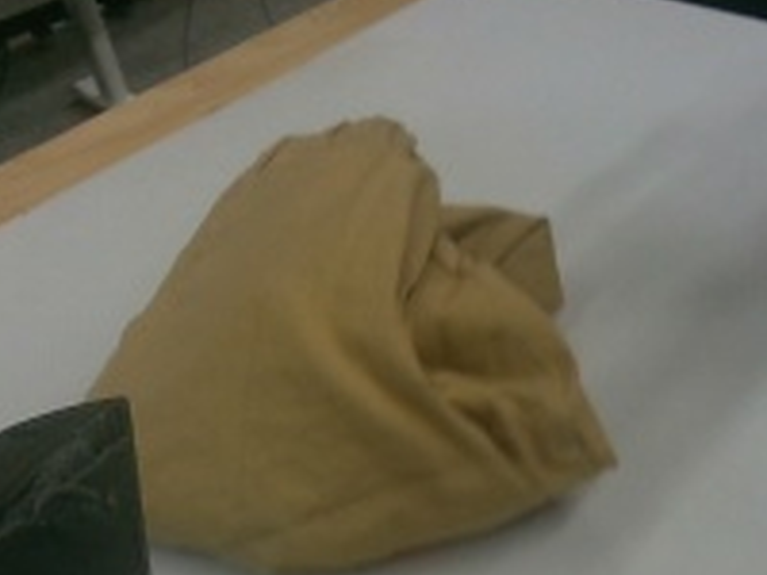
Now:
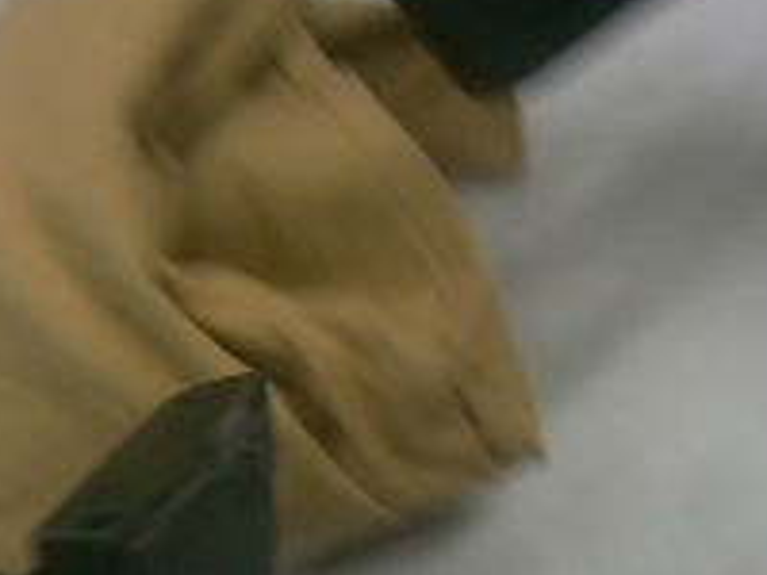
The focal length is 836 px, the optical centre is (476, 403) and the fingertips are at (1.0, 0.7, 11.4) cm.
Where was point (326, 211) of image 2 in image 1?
[483, 335]
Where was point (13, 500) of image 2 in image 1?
[335, 505]
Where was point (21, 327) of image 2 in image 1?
[346, 409]
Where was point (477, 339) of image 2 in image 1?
[578, 400]
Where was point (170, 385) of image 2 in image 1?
[433, 433]
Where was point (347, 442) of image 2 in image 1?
[521, 459]
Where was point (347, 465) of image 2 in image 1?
[521, 471]
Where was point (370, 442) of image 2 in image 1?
[531, 458]
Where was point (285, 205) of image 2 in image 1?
[461, 333]
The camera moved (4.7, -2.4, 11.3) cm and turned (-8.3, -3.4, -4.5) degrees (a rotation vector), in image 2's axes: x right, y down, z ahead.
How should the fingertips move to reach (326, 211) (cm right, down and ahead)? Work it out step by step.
Match in image 1: (483, 335)
Lens distortion: small
Corrected for the turn = (483, 335) rotated by (8.3, 3.4, 4.5) degrees = (544, 213)
Disparity in x = 544 - 326 = 218 px
Pixels from centre = 544 - 476 = 68 px
Depth = (focal length * move right - pixels from centre * move ahead) / disparity = (836 * 4.7 - 68 * 11.3) / 218 = (3929.2 - 768.4) / 218 = 3160.8 / 218 = 14.5 cm
Right of the camera = (x - centre x) * depth / focal length = (326 - 476) * 14.5 / 836 = -2.6 cm
Down from the camera = (y - centre y) * depth / focal length = (211 - 403) * 14.5 / 836 = -3.3 cm
From the fingertips = (right, down, depth) - fingertips = (-2.6, -3.3, 14.5) - (1.0, 0.7, 11.4) = (-3.6, -4.0, 3.1) cm
Between the fingers? no
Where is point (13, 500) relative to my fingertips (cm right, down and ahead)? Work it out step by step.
Match in image 1: (335, 505)
Lens distortion: small
Corrected for the turn = (335, 505) rotated by (8.3, 3.4, 4.5) degrees = (384, 374)
Disparity in x = 384 - 13 = 371 px
Pixels from centre = 384 - 476 = -92 px
Depth = (focal length * move right - pixels from centre * move ahead) / disparity = (836 * 4.7 - (-92) * 11.3) / 371 = (3929.2 - (-1039.6)) / 371 = 4968.8 / 371 = 13.4 cm
Right of the camera = (x - centre x) * depth / focal length = (13 - 476) * 13.4 / 836 = -7.4 cm
Down from the camera = (y - centre y) * depth / focal length = (500 - 403) * 13.4 / 836 = 1.6 cm
From the fingertips = (right, down, depth) - fingertips = (-7.4, 1.6, 13.4) - (1.0, 0.7, 11.4) = (-8.4, 0.9, 2.0) cm
Between the fingers? no
